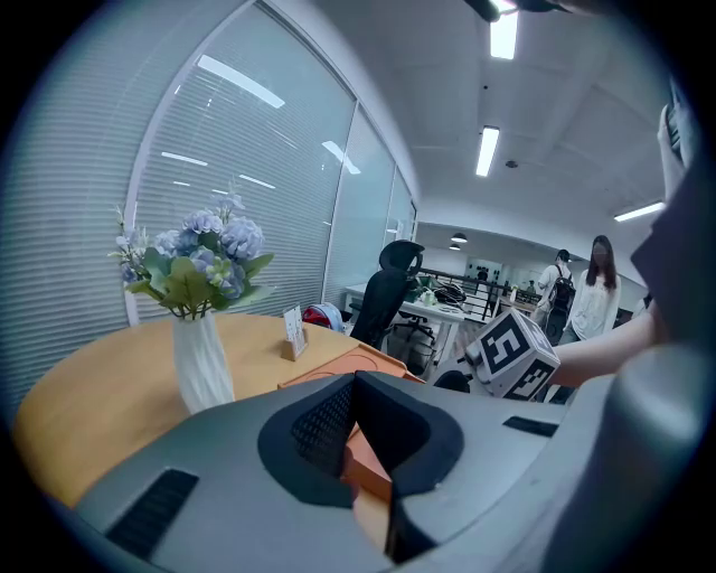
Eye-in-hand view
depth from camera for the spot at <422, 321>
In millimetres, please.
2549 millimetres.
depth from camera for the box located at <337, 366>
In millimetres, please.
342 millimetres.
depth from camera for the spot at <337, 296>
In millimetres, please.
1478 millimetres.
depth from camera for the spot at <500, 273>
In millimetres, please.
3483 millimetres.
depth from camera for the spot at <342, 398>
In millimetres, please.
84 millimetres.
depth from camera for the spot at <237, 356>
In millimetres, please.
387 millimetres.
